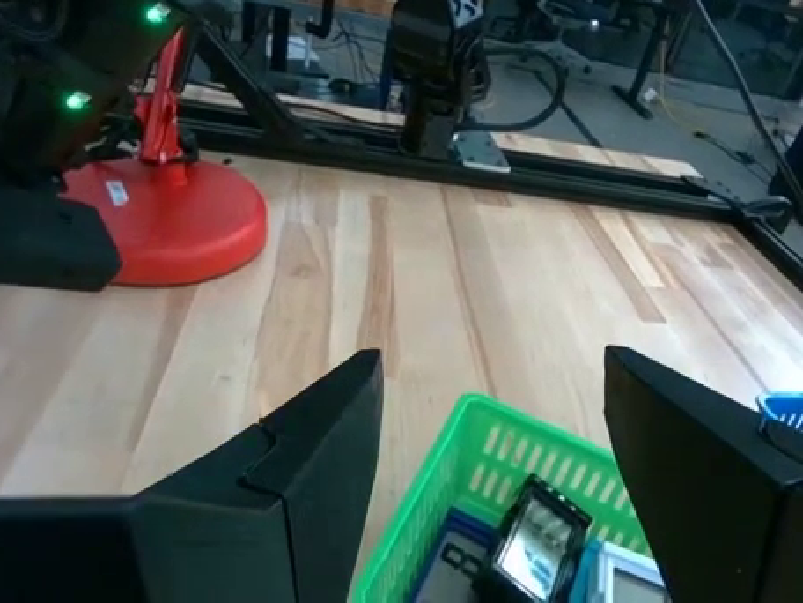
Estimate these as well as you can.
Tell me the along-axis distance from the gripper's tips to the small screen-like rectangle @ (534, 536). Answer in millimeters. Approx. 94 millimeters
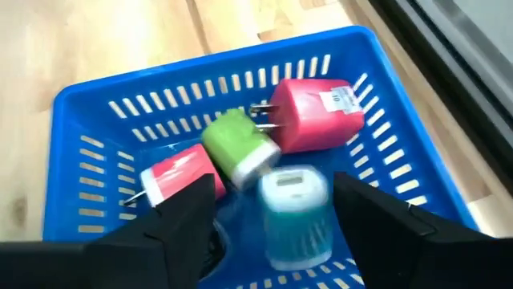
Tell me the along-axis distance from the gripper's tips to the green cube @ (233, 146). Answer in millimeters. Approx. 31 millimeters
